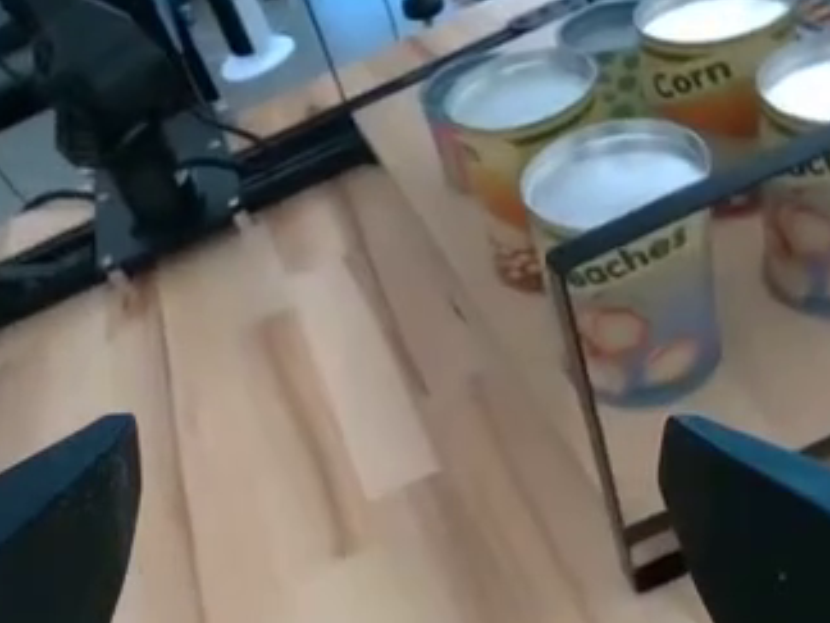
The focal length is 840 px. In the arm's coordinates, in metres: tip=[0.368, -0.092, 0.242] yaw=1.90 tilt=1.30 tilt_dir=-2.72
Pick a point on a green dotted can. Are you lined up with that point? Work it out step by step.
Green dotted can: pixel (600, 29)
Spot straight below the gripper: below the picture
Error right in the picture ≈ 0.105 m
Error up in the picture ≈ 0.374 m
Picture right, in the arm's axes = (cos(yaw), sin(yaw)) = (cos(1.90), sin(1.90)) = (-0.323, 0.946)
Picture up, in the arm's axes = (-sin(yaw), cos(yaw)) = (-0.946, -0.323)
Move = error right × picture right + error up × picture up = 0.105 × (-0.323, 0.946) + 0.374 × (-0.946, -0.323) = (-0.388, -0.021) m
Target = tip + move = (0.368, -0.092) + (-0.388, -0.021) = (-0.020, -0.113) m
Distance to move = √((-0.388)² + (-0.021)²) = 0.389 m
Lined up (within 0.02 m)? 0.389 ≥ 0.02, so no
